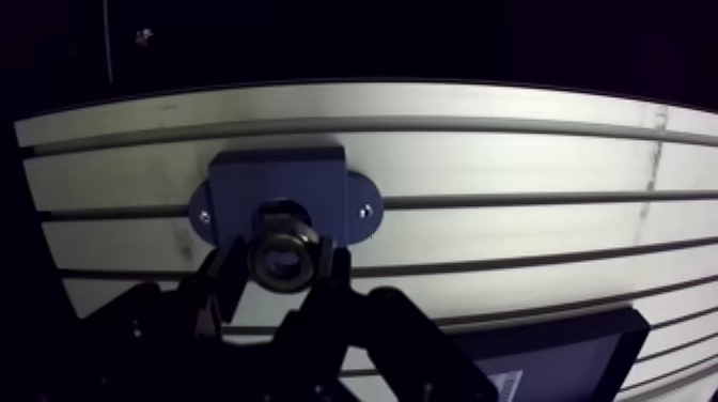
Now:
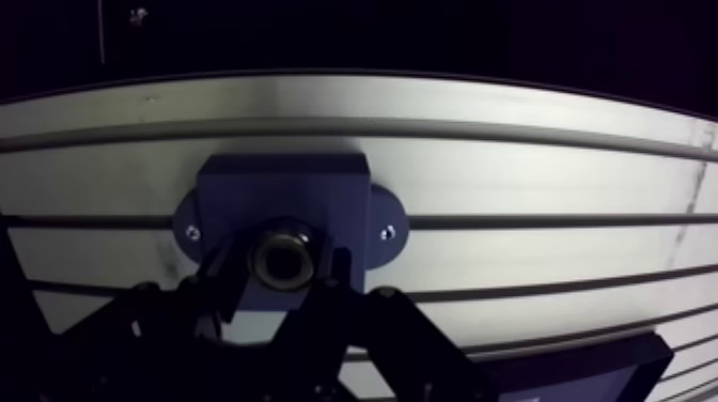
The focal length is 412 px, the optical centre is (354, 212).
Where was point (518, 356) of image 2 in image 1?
[497, 327]
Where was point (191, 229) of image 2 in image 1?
[204, 214]
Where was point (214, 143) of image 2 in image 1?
[221, 142]
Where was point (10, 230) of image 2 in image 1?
[43, 224]
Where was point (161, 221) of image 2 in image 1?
[178, 210]
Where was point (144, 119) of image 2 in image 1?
[164, 124]
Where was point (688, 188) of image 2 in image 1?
[646, 167]
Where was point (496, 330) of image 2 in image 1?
[473, 302]
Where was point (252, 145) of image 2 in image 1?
[254, 143]
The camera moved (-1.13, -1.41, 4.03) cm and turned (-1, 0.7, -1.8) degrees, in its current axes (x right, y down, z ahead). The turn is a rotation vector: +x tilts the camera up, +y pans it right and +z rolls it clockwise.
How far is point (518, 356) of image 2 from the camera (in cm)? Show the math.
In image 1: (497, 327)
Lens distortion: too large to triangulate
Depth ~ 27.0 cm
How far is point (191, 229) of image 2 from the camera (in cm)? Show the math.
In image 1: (204, 214)
Lens distortion: too large to triangulate
Depth ~ 19.8 cm
